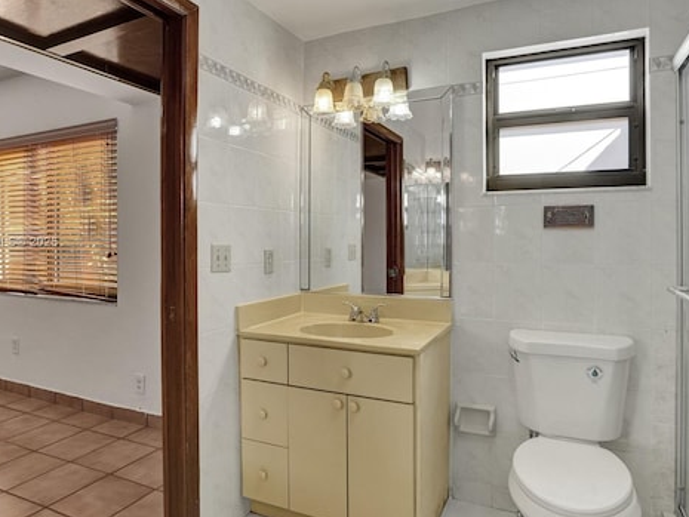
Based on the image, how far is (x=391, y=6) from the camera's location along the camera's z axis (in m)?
2.14

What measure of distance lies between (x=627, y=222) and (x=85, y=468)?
9.38ft

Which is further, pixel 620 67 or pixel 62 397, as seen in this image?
pixel 62 397

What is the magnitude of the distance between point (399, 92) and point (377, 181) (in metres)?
0.44

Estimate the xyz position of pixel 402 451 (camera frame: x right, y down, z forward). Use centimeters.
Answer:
(21, 70, 175)

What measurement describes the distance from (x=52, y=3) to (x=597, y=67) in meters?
2.22

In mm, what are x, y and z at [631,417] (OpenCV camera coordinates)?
(1158, 637, 1937)

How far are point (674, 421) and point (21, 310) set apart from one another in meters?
3.91

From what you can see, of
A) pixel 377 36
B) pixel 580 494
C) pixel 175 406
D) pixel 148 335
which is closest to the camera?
pixel 580 494

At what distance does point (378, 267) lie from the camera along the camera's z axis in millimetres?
2369

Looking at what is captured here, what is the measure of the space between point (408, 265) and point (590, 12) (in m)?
1.33

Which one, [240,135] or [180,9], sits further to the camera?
[240,135]

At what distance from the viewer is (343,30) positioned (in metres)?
2.38

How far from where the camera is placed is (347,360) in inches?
71.6

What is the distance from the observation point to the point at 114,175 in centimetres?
302

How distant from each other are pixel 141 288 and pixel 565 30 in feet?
8.76

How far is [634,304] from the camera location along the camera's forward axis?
1.91m

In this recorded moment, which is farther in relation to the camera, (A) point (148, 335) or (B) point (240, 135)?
(A) point (148, 335)

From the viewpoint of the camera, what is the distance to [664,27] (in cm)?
185

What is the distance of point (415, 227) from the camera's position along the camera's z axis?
2.27 metres

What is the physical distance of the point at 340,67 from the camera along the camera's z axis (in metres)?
2.42

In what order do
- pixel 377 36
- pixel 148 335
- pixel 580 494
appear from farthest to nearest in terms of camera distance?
pixel 148 335
pixel 377 36
pixel 580 494

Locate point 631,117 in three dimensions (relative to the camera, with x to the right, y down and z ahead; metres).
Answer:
(1.17, -0.58, 1.92)
